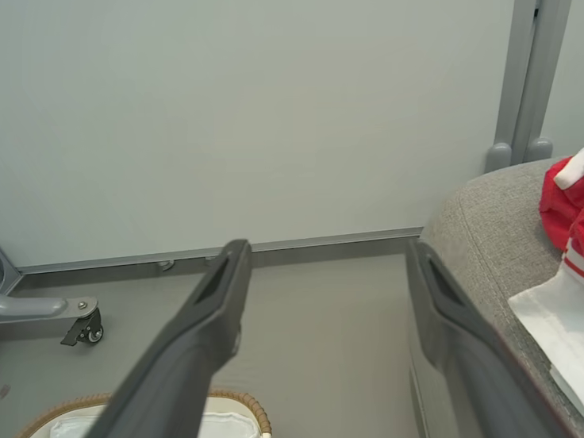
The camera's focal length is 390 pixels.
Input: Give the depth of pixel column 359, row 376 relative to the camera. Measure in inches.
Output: 22.6 in
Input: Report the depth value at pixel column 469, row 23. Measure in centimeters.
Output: 51.6 cm
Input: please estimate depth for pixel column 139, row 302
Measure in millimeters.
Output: 789 mm
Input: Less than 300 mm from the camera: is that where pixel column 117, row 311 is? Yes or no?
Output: no
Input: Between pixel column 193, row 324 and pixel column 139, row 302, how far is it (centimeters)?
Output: 77.4 cm
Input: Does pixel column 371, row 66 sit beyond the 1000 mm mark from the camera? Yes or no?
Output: no
